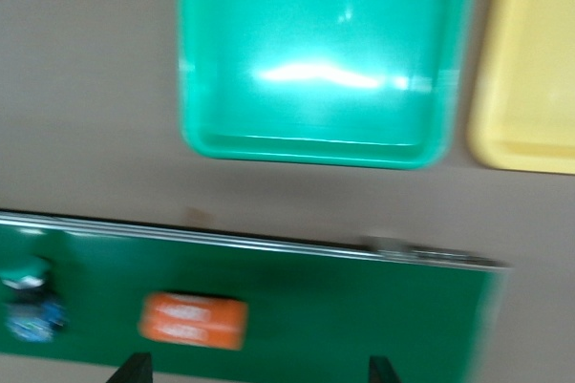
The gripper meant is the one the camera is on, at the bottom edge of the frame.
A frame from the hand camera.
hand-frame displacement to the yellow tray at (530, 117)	Right 250 mm, up 147 mm and forward 211 mm
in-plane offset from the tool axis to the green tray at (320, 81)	Right 45 mm and up 182 mm
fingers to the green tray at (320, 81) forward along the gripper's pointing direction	219 mm
